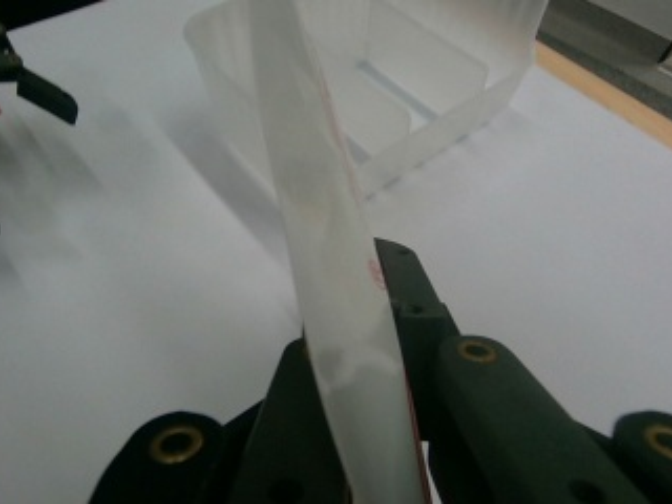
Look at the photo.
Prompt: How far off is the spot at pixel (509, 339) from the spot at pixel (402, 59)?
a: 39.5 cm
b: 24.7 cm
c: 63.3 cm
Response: b

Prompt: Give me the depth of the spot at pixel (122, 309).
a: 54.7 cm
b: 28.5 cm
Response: b

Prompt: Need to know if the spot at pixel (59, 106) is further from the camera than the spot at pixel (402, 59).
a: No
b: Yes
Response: a

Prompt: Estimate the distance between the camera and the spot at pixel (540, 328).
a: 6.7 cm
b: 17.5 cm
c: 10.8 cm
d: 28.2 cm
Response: d

